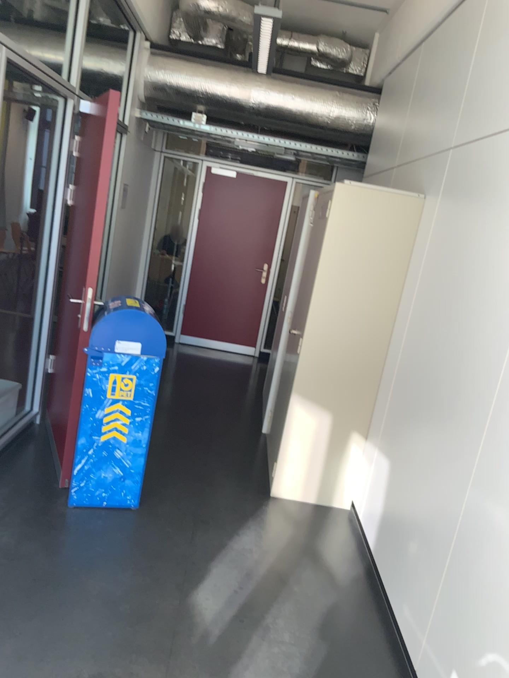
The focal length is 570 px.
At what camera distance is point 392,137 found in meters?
4.18

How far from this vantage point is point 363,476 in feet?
10.8

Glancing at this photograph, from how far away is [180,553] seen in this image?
2.74 m

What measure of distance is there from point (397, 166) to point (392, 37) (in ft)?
4.42

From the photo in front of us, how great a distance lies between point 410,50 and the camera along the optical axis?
3965 millimetres

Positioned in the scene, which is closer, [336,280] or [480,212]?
[480,212]

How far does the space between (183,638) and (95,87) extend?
2.65 m

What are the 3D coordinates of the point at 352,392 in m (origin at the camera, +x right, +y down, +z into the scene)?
(0.58, 0.33, 3.38)

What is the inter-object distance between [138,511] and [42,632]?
0.97 meters

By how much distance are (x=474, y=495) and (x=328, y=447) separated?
157 cm

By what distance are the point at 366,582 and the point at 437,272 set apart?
154 centimetres

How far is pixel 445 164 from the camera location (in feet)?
9.39

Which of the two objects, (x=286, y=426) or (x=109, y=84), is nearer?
(x=109, y=84)

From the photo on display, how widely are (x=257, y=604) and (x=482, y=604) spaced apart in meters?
1.07

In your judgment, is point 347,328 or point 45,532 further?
point 347,328

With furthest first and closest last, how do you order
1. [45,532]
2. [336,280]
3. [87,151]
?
1. [336,280]
2. [87,151]
3. [45,532]

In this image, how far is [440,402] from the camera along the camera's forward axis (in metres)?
2.38

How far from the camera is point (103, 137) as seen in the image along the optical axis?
2867 mm

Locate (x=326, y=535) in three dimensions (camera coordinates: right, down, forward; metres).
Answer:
(0.39, 1.10, 3.16)

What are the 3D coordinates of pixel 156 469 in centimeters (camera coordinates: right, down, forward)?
(-63, 83, 358)

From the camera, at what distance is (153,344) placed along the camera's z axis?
2881 mm

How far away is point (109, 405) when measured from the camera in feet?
9.44

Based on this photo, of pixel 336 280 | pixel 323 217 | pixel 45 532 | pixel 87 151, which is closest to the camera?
pixel 45 532
